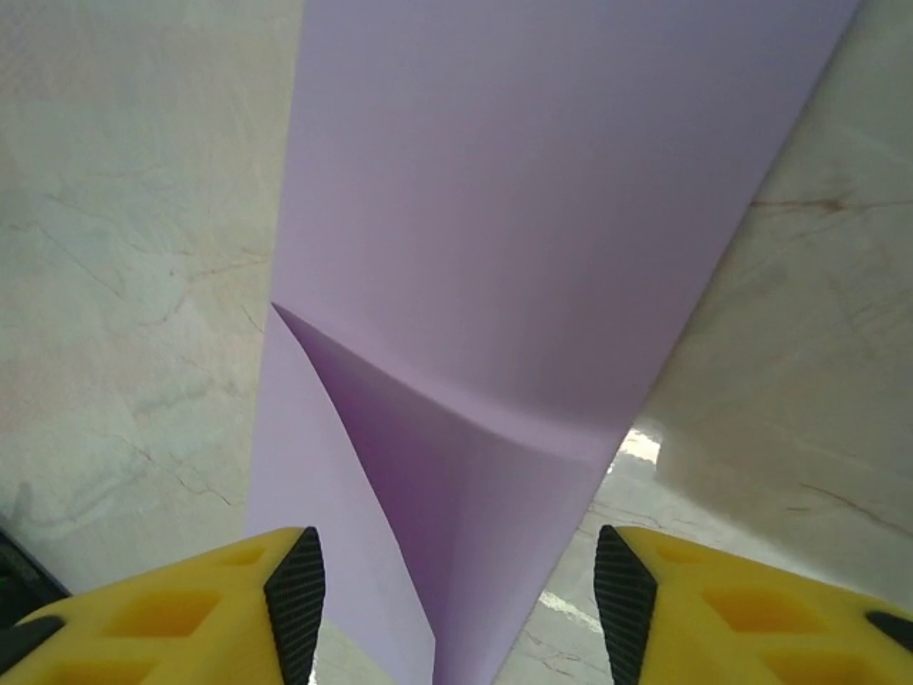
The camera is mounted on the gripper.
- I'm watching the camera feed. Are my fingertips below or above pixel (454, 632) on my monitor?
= Above
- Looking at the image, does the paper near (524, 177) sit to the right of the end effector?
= Yep
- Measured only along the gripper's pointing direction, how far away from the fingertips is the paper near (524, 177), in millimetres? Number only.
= 38
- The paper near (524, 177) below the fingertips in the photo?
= Nope
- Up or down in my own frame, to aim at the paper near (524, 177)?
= up
